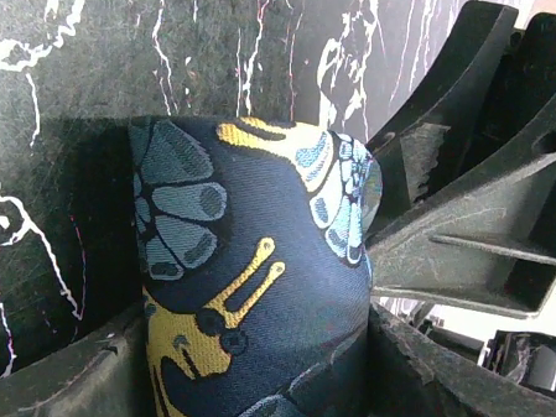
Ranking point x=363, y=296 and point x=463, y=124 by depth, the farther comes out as point x=463, y=124.
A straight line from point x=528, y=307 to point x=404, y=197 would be 6.2 centimeters long.
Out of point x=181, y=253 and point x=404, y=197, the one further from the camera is point x=404, y=197.
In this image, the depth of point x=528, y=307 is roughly 19.6 centimeters.
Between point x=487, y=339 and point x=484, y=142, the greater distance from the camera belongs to point x=487, y=339.
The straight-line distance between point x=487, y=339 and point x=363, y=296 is 44.5 centimeters.
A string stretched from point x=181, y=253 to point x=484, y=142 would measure 16.0 centimeters.
